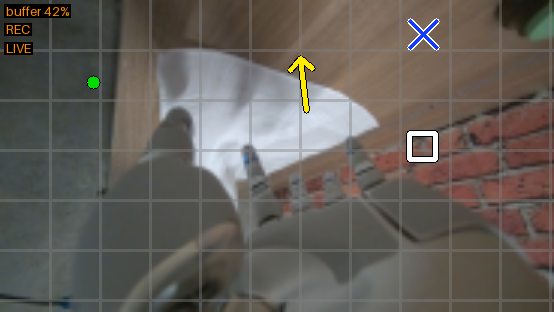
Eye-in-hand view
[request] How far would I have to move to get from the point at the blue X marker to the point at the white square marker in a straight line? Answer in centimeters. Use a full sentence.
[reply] The actual distance between the point at the blue X marker and the point at the white square marker is close to 52.7 centimetres.
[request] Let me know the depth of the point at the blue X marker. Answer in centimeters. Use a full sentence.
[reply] The range from the camera to the point at the blue X marker is 18.0 centimetres.
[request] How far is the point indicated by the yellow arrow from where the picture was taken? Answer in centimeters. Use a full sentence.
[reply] The camera sees the point indicated by the yellow arrow at a depth of 17.3 centimetres.
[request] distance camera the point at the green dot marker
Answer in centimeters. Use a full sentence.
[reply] The camera is separated from the point at the green dot marker by 78.2 centimetres.
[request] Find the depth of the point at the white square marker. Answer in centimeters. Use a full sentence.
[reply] The point at the white square marker lies at roughly 59.2 centimetres from the camera.
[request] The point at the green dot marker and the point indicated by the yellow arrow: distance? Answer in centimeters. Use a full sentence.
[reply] distance from the point at the green dot marker to the point indicated by the yellow arrow is roughly 98.9 centimetres
